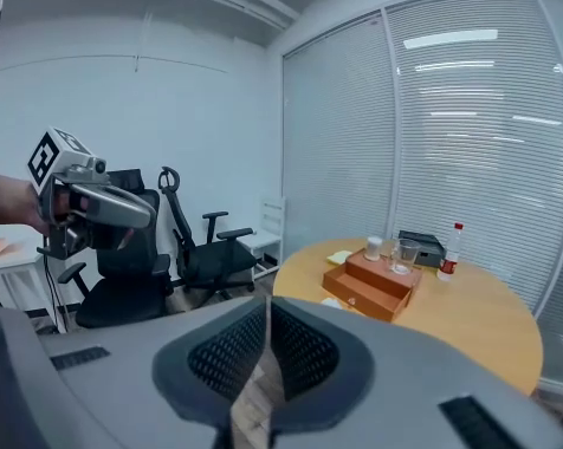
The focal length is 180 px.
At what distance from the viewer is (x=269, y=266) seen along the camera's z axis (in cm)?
204.8

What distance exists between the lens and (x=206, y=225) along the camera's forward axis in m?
1.609

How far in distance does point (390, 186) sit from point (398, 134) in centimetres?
33.5

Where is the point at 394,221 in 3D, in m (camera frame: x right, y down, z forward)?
(0.744, -0.012, 1.076)

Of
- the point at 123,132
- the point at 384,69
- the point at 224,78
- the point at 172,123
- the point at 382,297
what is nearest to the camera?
the point at 382,297

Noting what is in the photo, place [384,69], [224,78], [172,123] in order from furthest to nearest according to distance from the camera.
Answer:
[224,78], [172,123], [384,69]

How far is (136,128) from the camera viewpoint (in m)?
1.038

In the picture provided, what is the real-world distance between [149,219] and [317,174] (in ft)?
4.786

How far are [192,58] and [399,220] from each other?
217.3 cm

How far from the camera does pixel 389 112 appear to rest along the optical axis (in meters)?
0.942

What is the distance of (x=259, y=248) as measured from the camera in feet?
5.909

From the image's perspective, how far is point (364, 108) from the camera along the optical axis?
1055mm

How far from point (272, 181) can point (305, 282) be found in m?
1.466

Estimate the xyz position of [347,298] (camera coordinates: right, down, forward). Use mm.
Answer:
(193, 218, 496)

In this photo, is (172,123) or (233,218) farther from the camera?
(233,218)

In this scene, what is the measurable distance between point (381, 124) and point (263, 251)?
5.714ft

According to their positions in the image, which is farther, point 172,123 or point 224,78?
point 224,78

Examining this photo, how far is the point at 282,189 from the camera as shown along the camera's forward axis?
73.16 inches

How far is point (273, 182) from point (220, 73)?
4.116ft

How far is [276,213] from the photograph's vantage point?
6.201 ft

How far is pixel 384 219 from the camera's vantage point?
1.123 m

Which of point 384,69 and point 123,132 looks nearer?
point 384,69

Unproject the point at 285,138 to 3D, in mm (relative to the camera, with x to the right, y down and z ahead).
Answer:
(48, -867, 1686)
